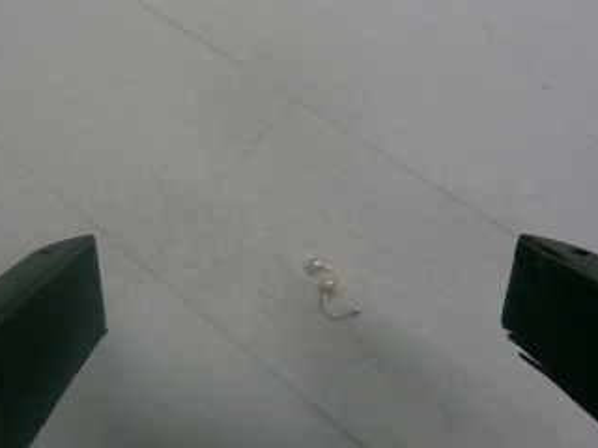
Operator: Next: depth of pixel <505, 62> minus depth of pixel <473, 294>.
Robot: 36 millimeters
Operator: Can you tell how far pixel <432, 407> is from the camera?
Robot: 135 millimeters
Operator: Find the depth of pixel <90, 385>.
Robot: 129 millimeters
